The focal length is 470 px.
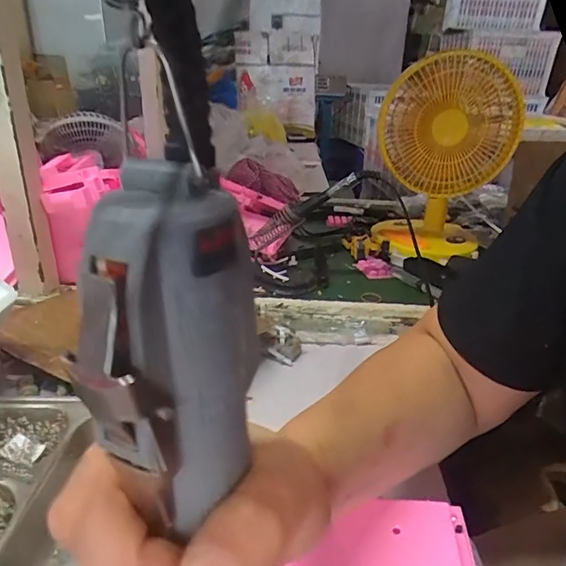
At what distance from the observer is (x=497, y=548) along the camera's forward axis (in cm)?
42.5

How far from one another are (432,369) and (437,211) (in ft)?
2.10

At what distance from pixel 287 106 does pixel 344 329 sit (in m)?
1.53

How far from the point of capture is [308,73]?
2.02 metres

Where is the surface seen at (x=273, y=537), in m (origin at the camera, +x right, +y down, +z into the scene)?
(-0.002, 0.066, 0.123)

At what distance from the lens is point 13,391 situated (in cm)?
47.4

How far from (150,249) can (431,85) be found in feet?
2.39

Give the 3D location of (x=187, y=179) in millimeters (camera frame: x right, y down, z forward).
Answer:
(-21, -22, 102)

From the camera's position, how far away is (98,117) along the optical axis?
3.796ft

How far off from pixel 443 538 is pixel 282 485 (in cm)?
18.6

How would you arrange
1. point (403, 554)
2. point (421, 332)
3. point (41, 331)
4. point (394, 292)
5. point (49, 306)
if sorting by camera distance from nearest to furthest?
point (403, 554) < point (421, 332) < point (41, 331) < point (49, 306) < point (394, 292)

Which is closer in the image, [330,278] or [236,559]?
[236,559]

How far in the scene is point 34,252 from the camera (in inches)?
23.55

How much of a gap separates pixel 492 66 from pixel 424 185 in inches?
7.68

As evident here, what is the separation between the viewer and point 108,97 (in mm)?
2089

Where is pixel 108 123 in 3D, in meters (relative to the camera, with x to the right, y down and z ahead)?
(-0.439, -0.400, 1.180)

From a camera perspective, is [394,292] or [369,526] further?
[394,292]

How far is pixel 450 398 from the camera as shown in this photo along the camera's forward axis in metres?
0.31

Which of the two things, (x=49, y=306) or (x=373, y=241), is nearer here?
(x=49, y=306)

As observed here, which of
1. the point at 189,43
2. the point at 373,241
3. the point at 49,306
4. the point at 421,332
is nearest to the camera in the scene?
the point at 189,43

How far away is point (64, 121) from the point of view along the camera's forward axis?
1.11 meters

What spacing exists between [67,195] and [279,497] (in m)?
0.55

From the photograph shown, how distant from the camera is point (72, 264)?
644 millimetres
